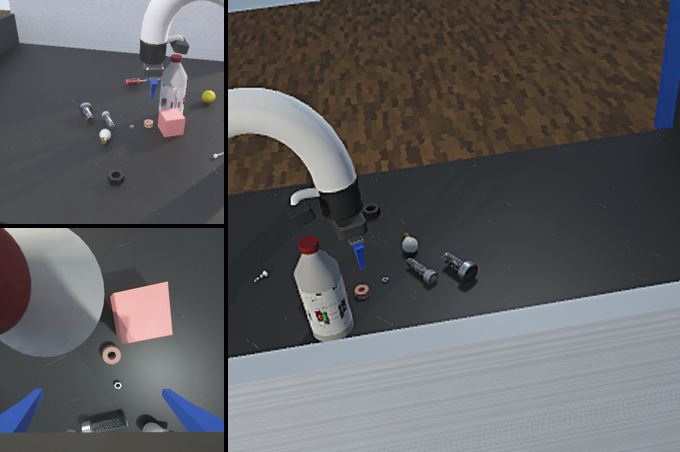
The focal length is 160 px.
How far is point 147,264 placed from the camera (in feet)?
0.673

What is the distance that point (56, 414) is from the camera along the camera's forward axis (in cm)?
23.8

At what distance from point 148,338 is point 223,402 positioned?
0.183 m

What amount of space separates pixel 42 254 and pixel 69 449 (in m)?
0.060

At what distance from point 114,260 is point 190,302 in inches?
4.45

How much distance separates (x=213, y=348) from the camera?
0.771 ft

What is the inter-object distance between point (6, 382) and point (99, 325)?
16.8 centimetres

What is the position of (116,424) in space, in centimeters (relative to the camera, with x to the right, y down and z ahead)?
(0.6, 12.6, 22.9)

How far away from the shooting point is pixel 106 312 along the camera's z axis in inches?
8.36

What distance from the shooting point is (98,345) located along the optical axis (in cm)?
22.1

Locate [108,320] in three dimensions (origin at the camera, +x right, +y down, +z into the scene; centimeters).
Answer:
(-0.7, -2.7, 21.5)

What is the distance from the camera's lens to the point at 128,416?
24.8cm

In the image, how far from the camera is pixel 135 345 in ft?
0.739

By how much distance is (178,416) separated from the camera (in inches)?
4.03

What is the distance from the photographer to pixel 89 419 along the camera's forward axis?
0.244 m

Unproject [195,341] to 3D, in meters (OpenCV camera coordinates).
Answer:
(0.115, 0.002, 0.231)
